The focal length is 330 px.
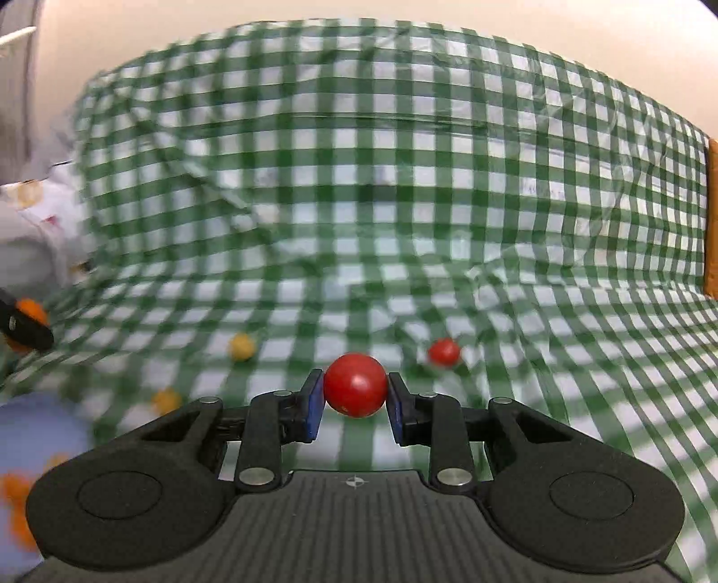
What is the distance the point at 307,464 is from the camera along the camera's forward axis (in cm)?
23.9

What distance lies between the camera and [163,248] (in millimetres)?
489

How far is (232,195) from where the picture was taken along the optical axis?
46.4 centimetres

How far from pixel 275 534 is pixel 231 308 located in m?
0.401

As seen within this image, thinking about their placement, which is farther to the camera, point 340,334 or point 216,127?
point 216,127

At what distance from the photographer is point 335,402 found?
13.2cm

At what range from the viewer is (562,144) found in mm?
456

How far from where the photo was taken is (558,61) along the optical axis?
16.43 inches

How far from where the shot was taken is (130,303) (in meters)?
0.412

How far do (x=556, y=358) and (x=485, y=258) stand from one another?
225 millimetres

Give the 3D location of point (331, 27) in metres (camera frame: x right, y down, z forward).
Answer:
(-0.041, -0.442, 0.412)

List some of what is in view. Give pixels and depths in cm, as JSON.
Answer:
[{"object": "red tomato", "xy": [355, 384], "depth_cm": 13.0}]

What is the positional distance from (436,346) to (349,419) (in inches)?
4.76

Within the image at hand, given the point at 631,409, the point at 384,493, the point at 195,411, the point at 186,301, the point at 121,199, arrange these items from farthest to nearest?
the point at 121,199 → the point at 186,301 → the point at 631,409 → the point at 195,411 → the point at 384,493

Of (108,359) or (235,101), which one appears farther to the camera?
(235,101)

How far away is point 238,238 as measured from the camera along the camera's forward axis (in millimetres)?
475

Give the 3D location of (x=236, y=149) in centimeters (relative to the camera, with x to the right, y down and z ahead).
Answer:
(-18.9, -23.6, 46.6)

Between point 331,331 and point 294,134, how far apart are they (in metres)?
0.305
